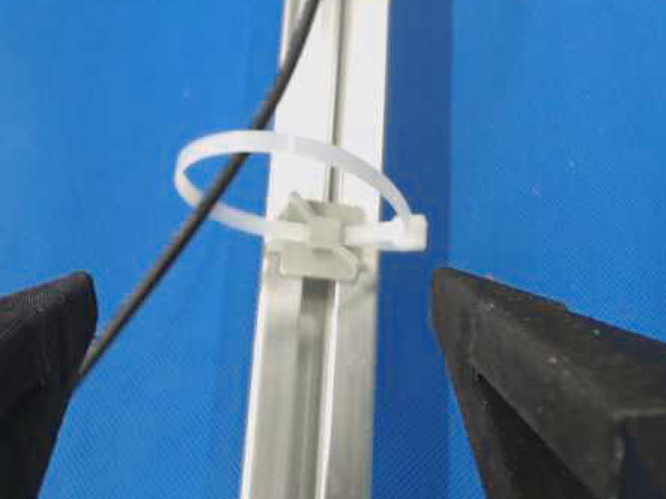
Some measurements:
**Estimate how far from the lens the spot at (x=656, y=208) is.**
~28.5 centimeters

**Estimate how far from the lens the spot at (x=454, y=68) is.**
~30.0 centimeters

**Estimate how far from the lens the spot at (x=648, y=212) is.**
~28.4 centimeters

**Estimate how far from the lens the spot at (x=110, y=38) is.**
~29.7 centimeters

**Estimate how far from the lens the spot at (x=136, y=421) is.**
~24.8 centimeters

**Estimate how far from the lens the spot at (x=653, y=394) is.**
~9.0 centimeters

